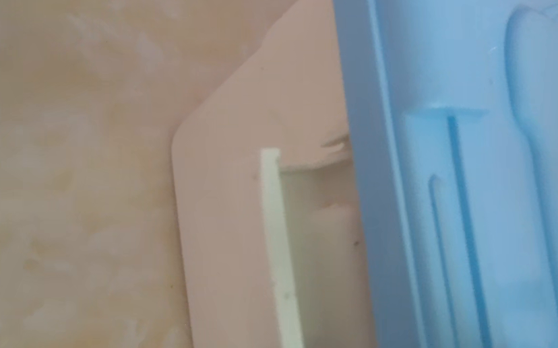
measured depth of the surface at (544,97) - 0.11 metres
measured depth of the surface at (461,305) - 0.08 metres
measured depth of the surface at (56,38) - 0.23 metres
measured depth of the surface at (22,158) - 0.21 metres
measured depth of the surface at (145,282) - 0.23 metres
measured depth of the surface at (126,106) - 0.24 metres
